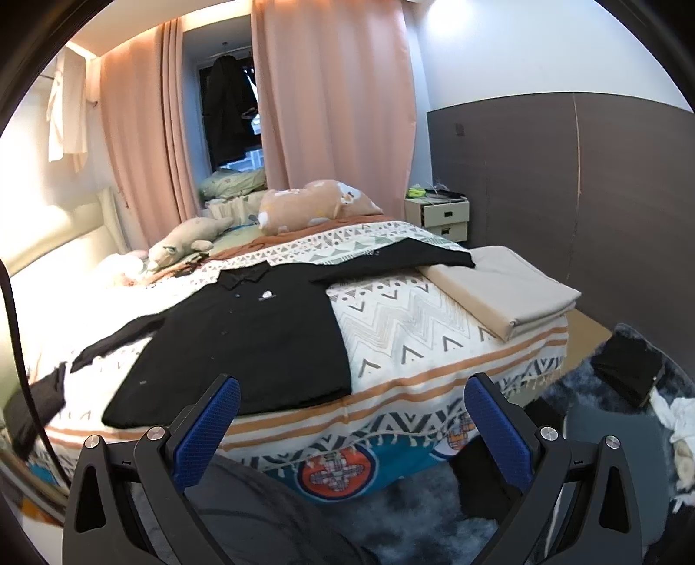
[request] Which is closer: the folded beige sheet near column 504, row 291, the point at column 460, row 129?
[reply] folded beige sheet near column 504, row 291
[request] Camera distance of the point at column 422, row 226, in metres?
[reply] 1.716
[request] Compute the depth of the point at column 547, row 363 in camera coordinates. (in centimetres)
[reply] 52.0
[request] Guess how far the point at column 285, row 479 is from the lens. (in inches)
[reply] 16.9
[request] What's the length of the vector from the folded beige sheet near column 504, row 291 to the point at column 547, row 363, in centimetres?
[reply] 23.3
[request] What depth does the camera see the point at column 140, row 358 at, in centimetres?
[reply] 49.1
